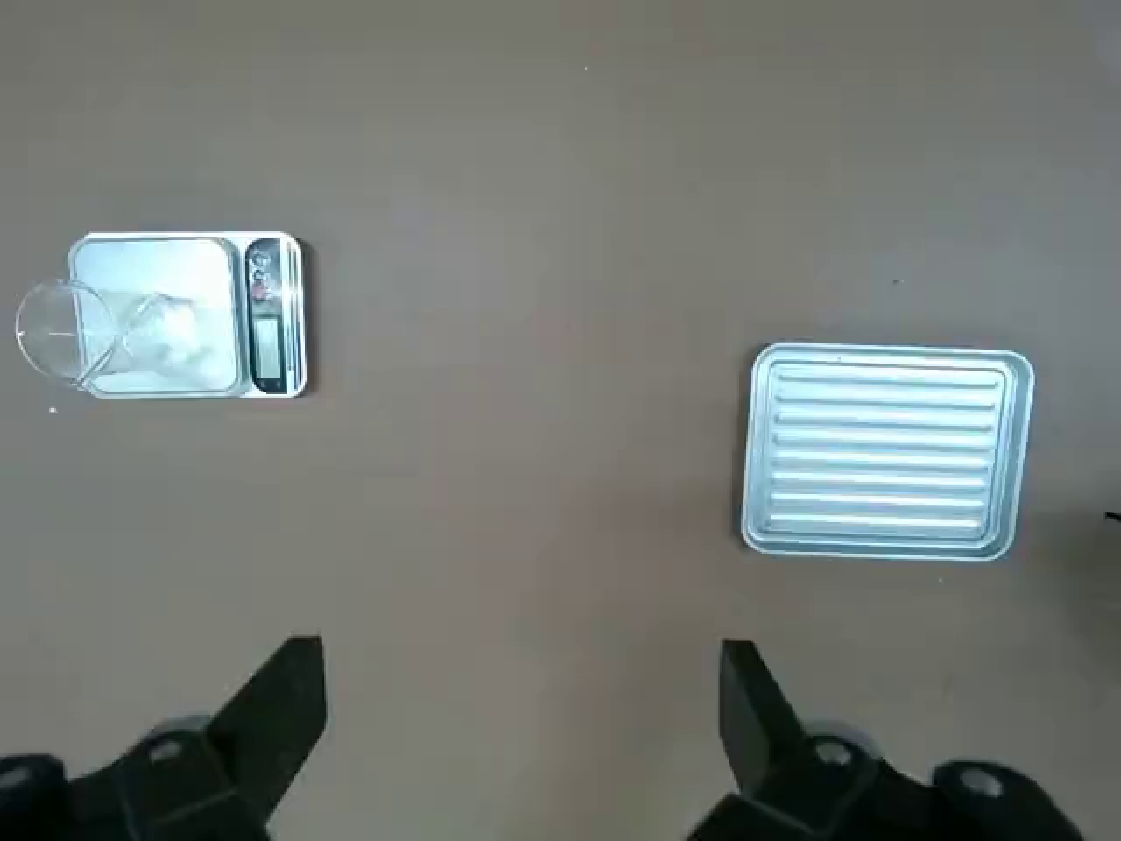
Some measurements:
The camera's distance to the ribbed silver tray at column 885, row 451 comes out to 25.0 inches.
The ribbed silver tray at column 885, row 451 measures 10.2 inches across.
